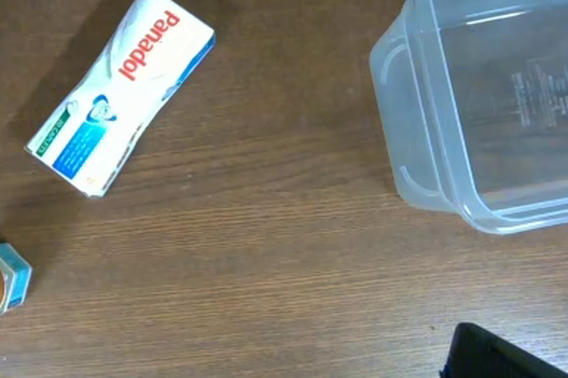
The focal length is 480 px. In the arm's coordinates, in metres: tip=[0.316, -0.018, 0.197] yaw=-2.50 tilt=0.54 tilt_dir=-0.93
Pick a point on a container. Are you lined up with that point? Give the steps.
Container: pixel (531, 55)
Going straight down, the gripper lands at: (217, 264)
Error right in the image ≈ 0.206 m
Error up in the image ≈ 0.138 m
Image right, in the arm's axes = (cos(yaw), sin(yaw)) = (cos(-2.50), sin(-2.50)) = (-0.801, -0.598)
Image up, in the arm's axes = (-sin(yaw), cos(yaw)) = (0.598, -0.801)
Move = error right * image right + error up * image up = 0.206 * (-0.801, -0.598) + 0.138 * (0.598, -0.801) = (-0.082, -0.234) m
New position = tip + move = (0.316, -0.018) + (-0.082, -0.234) = (0.234, -0.252) m
Length of the move = sqrt((-0.082)^2 + (-0.234)^2) = 0.248 m
Lined up (within 0.02 m)? 0.248 >= 0.02, so no
